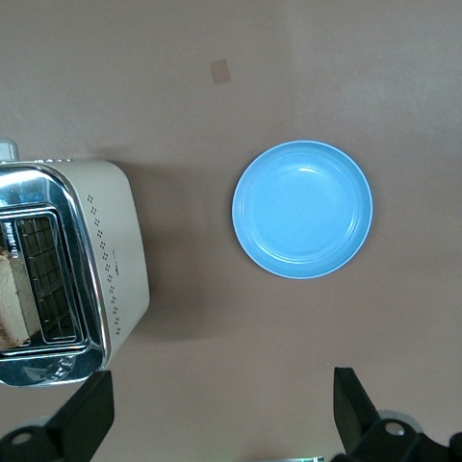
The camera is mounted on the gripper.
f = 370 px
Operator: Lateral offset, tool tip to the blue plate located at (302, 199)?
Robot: right by 8.6 cm
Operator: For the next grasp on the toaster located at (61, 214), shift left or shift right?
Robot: left
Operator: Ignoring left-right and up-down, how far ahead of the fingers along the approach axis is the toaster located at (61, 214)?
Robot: about 21.8 cm
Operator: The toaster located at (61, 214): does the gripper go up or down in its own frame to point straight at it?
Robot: up
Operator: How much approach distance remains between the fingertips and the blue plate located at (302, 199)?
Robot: about 38.4 cm
